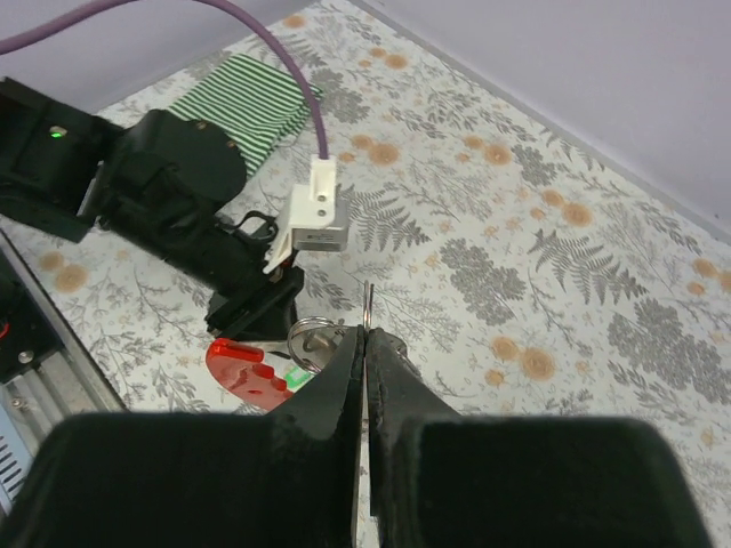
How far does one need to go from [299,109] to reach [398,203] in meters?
0.222

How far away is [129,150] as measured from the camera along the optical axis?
0.267 meters

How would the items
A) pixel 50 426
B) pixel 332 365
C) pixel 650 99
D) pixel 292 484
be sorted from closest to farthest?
pixel 292 484 → pixel 332 365 → pixel 50 426 → pixel 650 99

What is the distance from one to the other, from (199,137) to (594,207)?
1.831 feet

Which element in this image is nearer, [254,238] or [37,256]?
[254,238]

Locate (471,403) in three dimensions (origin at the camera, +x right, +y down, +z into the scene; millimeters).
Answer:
(113, 138, 496)

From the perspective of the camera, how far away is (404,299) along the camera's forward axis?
555mm

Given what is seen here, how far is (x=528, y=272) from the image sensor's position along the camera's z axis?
0.580 metres

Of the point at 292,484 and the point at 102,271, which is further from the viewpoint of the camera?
the point at 102,271

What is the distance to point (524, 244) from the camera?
600 mm

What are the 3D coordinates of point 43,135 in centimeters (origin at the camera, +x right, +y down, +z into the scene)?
(-19.9, -8.8, 27.0)

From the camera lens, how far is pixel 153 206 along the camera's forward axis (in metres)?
0.289

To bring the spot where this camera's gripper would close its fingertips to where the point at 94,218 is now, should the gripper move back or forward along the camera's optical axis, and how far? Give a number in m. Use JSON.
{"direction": "forward", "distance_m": 0.141}

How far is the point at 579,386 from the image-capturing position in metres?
0.508

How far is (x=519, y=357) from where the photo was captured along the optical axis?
523 millimetres

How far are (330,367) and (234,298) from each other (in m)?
0.277

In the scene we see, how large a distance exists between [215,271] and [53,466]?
1.065 ft

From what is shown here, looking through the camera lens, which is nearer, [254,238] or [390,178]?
[254,238]

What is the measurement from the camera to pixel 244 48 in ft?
2.565

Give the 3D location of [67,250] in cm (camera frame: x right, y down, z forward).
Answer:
(-39.1, -3.7, 57.4)

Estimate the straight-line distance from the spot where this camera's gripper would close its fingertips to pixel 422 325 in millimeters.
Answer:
396

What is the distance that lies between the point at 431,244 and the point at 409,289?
0.243 feet

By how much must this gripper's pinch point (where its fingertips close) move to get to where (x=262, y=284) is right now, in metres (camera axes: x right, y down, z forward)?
(-0.085, -0.014, 0.209)

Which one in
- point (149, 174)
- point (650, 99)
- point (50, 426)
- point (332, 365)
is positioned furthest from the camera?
point (650, 99)

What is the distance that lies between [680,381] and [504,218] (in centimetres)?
28.9

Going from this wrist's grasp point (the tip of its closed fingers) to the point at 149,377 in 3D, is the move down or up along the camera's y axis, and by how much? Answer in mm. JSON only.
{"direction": "down", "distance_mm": 92}

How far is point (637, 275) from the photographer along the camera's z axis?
22.94 inches
